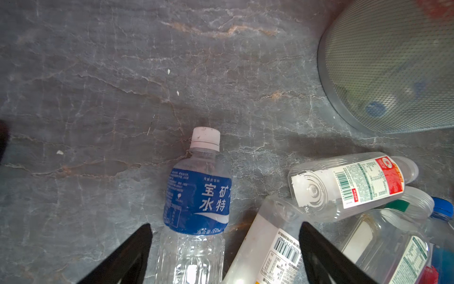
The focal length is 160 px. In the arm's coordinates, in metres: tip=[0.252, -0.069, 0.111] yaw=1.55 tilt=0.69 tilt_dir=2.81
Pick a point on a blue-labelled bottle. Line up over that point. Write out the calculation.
Blue-labelled bottle: at (198, 204)
Going straight down, the gripper lands at: (211, 215)
Offset right in the picture ≈ -0.011 m
Offset up in the picture ≈ 0.009 m
Picture right, in the arm's axes = (cos(yaw), sin(yaw)) = (cos(1.55), sin(1.55)) = (0.021, 1.000)
Picture up, in the arm's axes = (-sin(yaw), cos(yaw)) = (-1.000, 0.021)
Move = offset right × picture right + offset up × picture up = -0.011 × (0.021, 1.000) + 0.009 × (-1.000, 0.021) = (-0.009, -0.011) m
Target = tip + move = (0.252, -0.069) + (-0.009, -0.011) = (0.243, -0.080) m
Length of the move = √((-0.009)² + (-0.011)²) = 0.014 m
Lined up before the move (within 0.02 m)? 0.014 < 0.02, so yes
